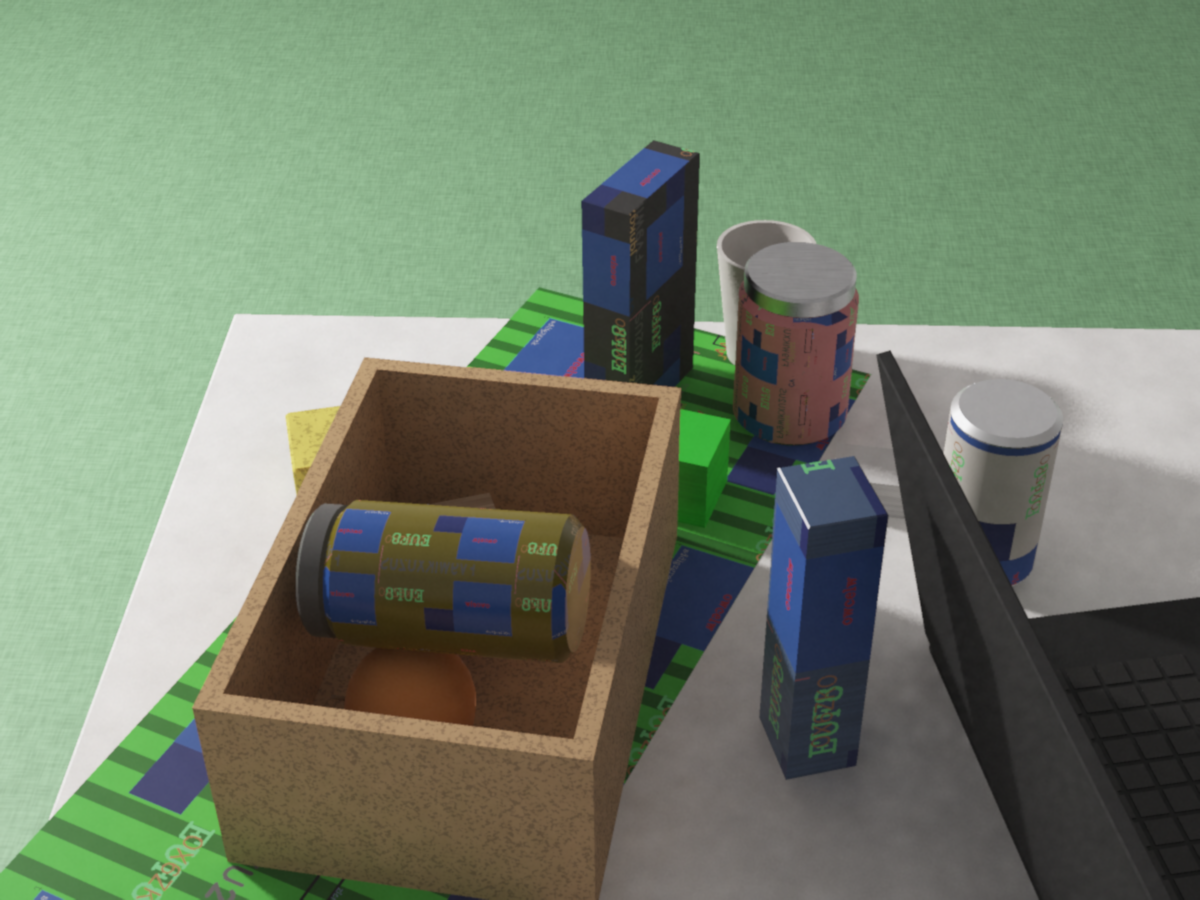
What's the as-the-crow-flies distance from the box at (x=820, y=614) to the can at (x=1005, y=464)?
roughly 19.4 centimetres
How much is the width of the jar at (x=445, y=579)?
roughly 7.7 centimetres
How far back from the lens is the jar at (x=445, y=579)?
roughly 87.5 centimetres
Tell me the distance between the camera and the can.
roughly 100.3 centimetres
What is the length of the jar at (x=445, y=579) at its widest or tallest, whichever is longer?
roughly 15.5 centimetres
